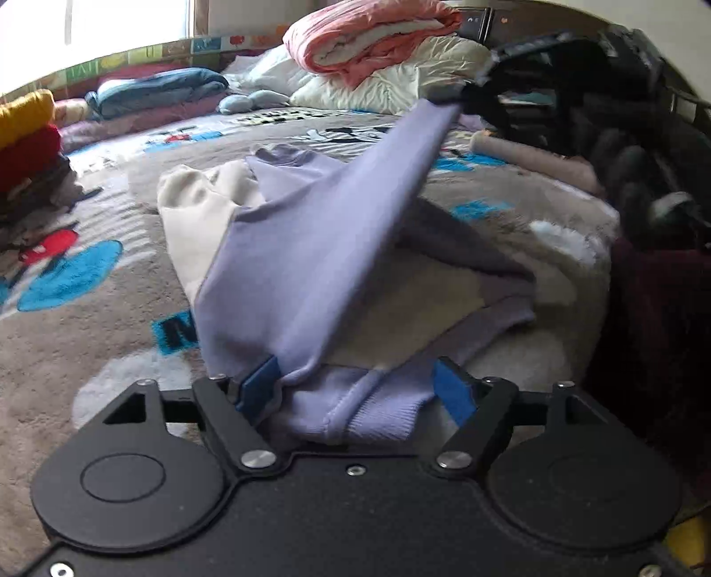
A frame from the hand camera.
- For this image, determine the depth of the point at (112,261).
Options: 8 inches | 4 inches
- 8 inches
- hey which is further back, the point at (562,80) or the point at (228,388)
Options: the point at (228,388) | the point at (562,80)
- the point at (562,80)
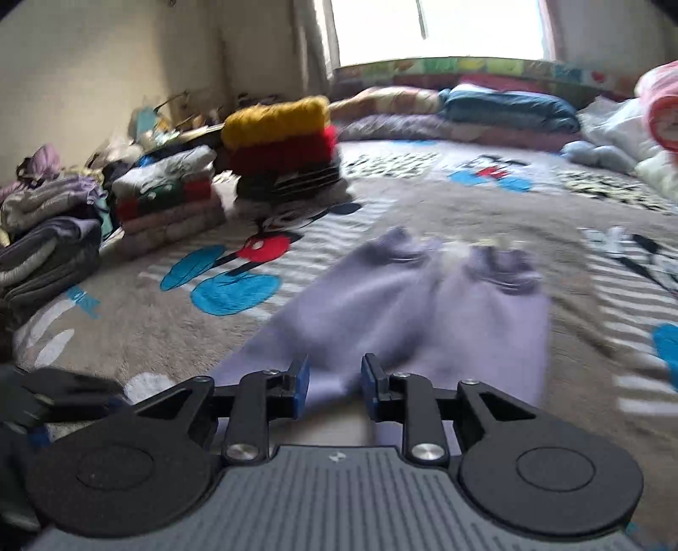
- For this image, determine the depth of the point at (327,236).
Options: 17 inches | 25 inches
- 17 inches
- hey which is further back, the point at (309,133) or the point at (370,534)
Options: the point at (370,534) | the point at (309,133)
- the point at (309,133)
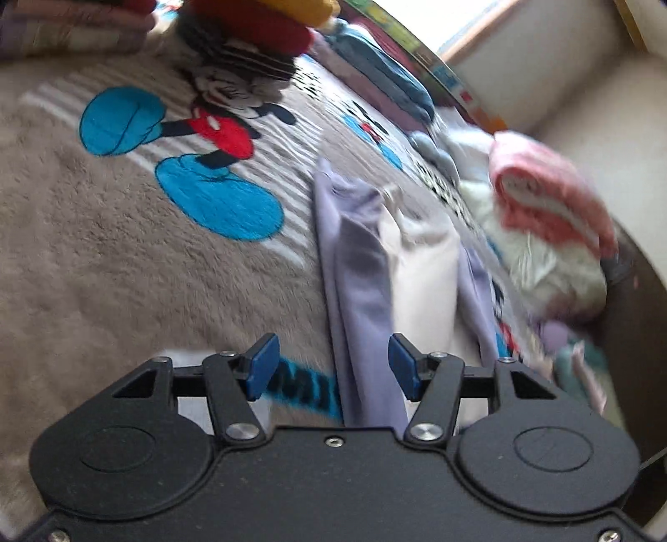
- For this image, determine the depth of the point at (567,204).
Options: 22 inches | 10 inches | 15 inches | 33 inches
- 33 inches
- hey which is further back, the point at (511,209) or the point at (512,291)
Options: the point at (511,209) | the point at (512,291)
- the point at (511,209)
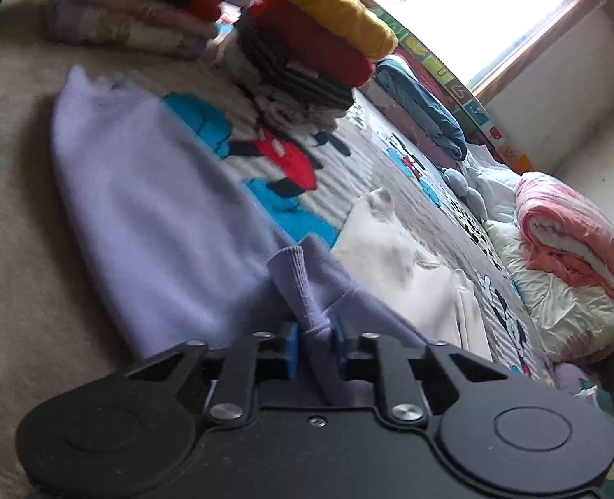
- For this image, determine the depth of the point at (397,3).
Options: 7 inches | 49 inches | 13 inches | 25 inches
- 49 inches
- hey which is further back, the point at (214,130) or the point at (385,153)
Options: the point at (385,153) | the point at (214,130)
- the point at (385,153)
